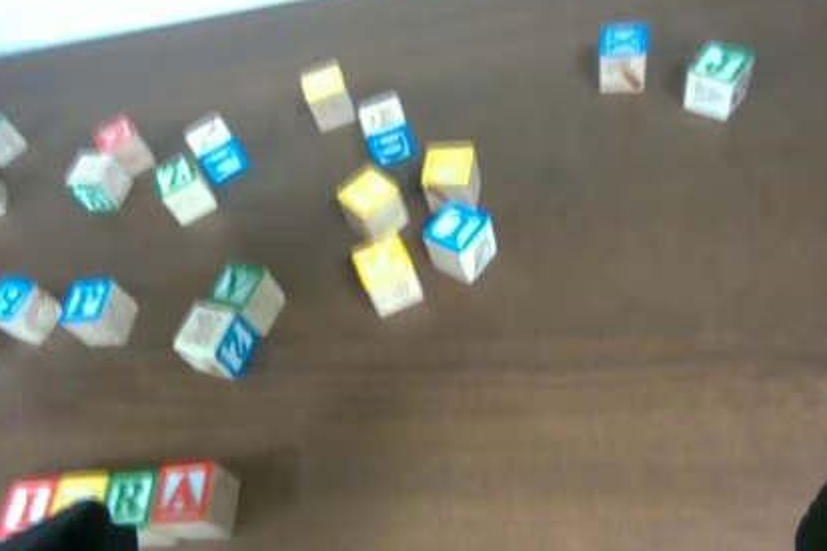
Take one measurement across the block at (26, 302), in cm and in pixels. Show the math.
Real span ≈ 3.6 cm
Endpoints: (8, 331), (39, 284)
Apparent span = sqrt((39 - 8)^2 + (331 - 284)^2) = 56 px
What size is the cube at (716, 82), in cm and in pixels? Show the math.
Real span ≈ 4.4 cm
Endpoints: (707, 114), (727, 45)
Apparent span = sqrt((727 - 707)^2 + (114 - 45)^2) = 72 px
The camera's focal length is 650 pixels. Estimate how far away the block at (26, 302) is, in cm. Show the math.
Distance = focal length * real span / apparent span = 650 * 3.6 / 56 = 41.8 cm
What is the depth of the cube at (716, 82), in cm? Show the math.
Distance = focal length * real span / apparent span = 650 * 4.4 / 72 = 39.7 cm
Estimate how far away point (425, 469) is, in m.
0.335
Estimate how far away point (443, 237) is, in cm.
37.7
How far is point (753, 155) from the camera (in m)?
0.402
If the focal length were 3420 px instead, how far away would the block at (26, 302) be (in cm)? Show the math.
Distance = focal length * real span / apparent span = 3420 * 3.6 / 56 = 219.9 cm
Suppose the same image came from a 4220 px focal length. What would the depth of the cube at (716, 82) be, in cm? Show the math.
Distance = focal length * real span / apparent span = 4220 * 4.4 / 72 = 257.9 cm
